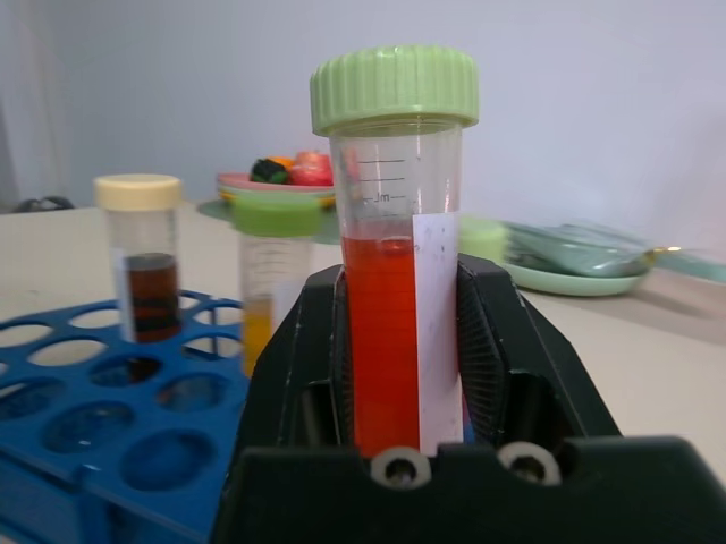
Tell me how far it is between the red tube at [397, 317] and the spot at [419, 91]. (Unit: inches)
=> Around 1.6 in.
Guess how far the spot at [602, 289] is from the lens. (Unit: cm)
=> Around 41.9 cm.
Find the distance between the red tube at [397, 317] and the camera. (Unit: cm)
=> Around 8.4 cm.
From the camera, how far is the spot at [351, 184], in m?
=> Around 0.085 m.
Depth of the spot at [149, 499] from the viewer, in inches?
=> Around 4.8 in.
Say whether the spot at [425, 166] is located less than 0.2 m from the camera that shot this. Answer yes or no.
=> Yes.
